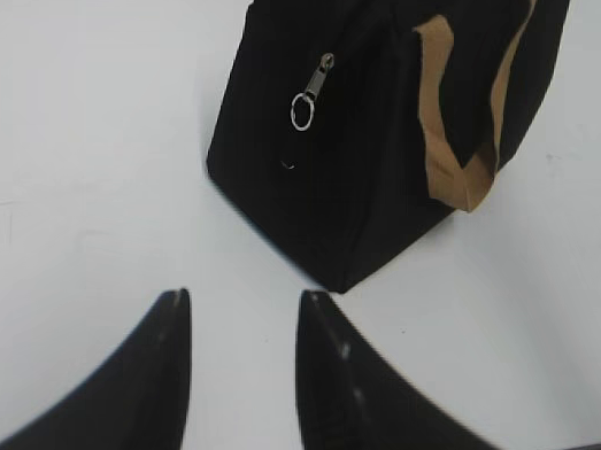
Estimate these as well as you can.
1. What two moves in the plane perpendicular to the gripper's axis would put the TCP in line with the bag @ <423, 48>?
9.0 cm right; 3.6 cm up
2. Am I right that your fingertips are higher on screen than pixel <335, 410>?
yes
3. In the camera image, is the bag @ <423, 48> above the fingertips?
yes
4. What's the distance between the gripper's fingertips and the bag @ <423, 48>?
approx. 21.1 cm
